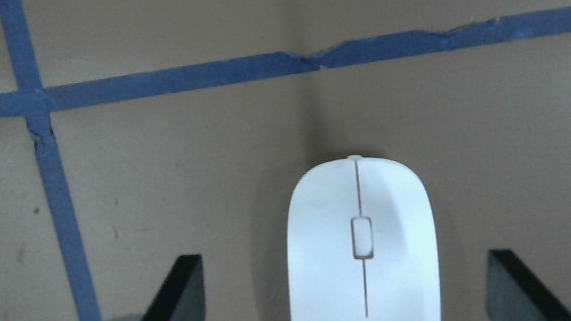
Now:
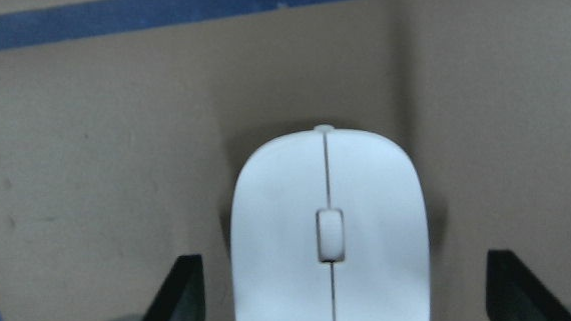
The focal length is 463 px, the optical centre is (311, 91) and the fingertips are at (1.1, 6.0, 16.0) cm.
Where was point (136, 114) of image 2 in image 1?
[215, 148]
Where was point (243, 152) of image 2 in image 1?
[295, 175]
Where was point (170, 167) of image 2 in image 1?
[239, 188]
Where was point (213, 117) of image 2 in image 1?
[272, 149]
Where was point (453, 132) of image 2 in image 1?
[453, 159]
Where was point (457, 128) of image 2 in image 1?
[456, 156]
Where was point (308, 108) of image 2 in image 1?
[342, 142]
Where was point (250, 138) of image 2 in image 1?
[300, 165]
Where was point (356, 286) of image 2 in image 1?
[382, 278]
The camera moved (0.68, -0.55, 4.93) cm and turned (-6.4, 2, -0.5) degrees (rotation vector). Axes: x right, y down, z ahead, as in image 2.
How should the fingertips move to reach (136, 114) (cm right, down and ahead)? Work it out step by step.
In image 1: (215, 148)
Lens distortion: small
With the camera's turn undone = (215, 148) rotated by (6.4, -2, 0.5) degrees = (199, 95)
Disparity in x = 199 - 136 = 63 px
Pixels from centre = 199 - 311 = -112 px
Depth = (focal length * move right - pixels from centre * move ahead) / disparity = (463 * 0.68 - (-112) * 4.93) / 63 = (314.84 - (-552.16)) / 63 = 867 / 63 = 13.8 cm
Right of the camera = (x - centre x) * depth / focal length = (136 - 311) * 13.8 / 463 = -5.2 cm
Down from the camera = (y - centre y) * depth / focal length = (114 - 91) * 13.8 / 463 = 0.7 cm
Offset = (right, down, depth) - fingertips = (-5.2, 0.7, 13.8) - (1.1, 6.0, 16.0) = (-6.3, -5.3, -2.2) cm
Between the fingers? no
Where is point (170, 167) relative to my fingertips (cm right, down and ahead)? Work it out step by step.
In image 1: (239, 188)
Lens distortion: small
With the camera's turn undone = (239, 188) rotated by (6.4, -2, 0.5) degrees = (223, 135)
Disparity in x = 223 - 170 = 53 px
Pixels from centre = 223 - 311 = -88 px
Depth = (focal length * move right - pixels from centre * move ahead) / disparity = (463 * 0.68 - (-88) * 4.93) / 53 = (314.84 - (-433.84)) / 53 = 748.68 / 53 = 14.1 cm
Right of the camera = (x - centre x) * depth / focal length = (170 - 311) * 14.1 / 463 = -4.3 cm
Down from the camera = (y - centre y) * depth / focal length = (167 - 91) * 14.1 / 463 = 2.3 cm
Offset = (right, down, depth) - fingertips = (-4.3, 2.3, 14.1) - (1.1, 6.0, 16.0) = (-5.4, -3.7, -1.9) cm
Between the fingers? no
